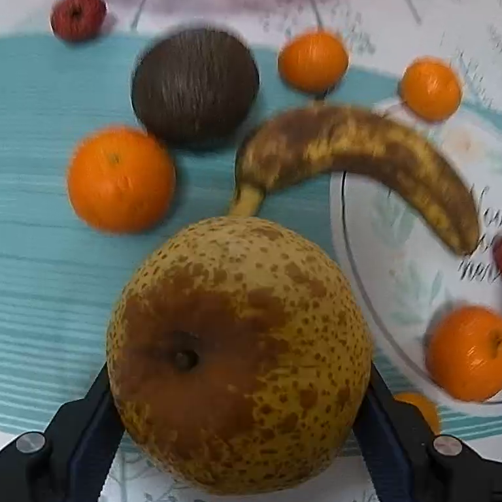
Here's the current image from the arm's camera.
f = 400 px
[request] The small red fruit seen at (78, 16) or the speckled brown pear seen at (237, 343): which is more compact in the real world?
[reply] small red fruit
[request] The speckled brown pear remains still. In the picture, must the small red fruit seen at (78, 16) travel down or up to get to it?
[reply] down
[request] The small red fruit seen at (78, 16) is fixed in place. Closer to the camera or farther from it: which way does the speckled brown pear have to go to reach it?
[reply] farther
[request] Moving the speckled brown pear toward the small red fruit seen at (78, 16): is that a move to the left or to the right in this view?
[reply] left
